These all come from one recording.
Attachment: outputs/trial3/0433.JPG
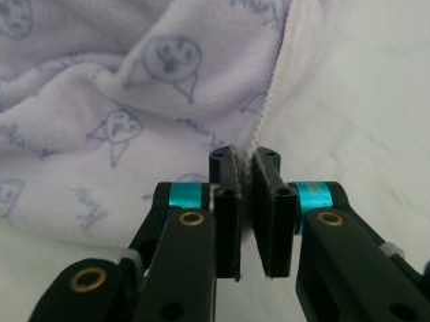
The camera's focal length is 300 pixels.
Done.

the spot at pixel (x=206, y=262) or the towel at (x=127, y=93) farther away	The towel at (x=127, y=93).
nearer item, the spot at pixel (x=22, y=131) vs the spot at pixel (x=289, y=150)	The spot at pixel (x=22, y=131).
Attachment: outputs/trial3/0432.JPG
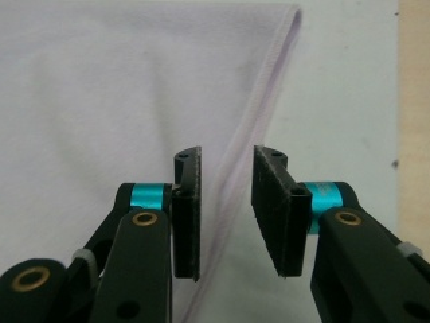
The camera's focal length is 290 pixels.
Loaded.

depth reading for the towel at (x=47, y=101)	0.20 metres.
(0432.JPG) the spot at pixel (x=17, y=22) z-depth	0.28 metres.
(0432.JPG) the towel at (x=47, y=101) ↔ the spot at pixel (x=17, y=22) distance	0.15 metres.
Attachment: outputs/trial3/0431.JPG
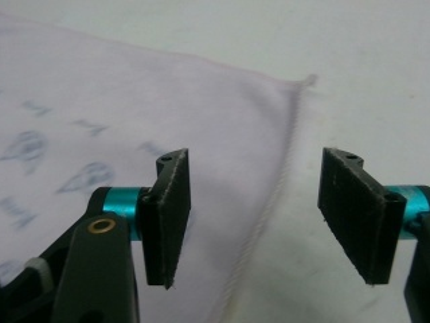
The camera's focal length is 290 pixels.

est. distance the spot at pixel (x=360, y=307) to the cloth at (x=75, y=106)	0.20 metres.
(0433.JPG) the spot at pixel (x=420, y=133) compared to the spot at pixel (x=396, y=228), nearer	The spot at pixel (x=396, y=228).
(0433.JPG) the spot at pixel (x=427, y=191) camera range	0.14 metres.
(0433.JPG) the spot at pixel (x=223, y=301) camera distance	0.12 metres.
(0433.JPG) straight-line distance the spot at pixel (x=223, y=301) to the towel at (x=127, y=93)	0.10 metres.
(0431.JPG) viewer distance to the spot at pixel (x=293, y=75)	0.18 metres.
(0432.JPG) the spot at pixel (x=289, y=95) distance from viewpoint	0.17 metres.
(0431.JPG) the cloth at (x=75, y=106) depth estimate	0.20 metres.
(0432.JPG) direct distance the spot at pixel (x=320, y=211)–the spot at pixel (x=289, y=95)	0.11 metres.
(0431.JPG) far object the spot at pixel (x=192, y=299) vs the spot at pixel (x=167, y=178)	The spot at pixel (x=192, y=299).
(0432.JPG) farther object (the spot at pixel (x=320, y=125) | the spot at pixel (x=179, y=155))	The spot at pixel (x=320, y=125).
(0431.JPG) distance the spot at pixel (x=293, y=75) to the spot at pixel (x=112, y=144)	0.12 metres.
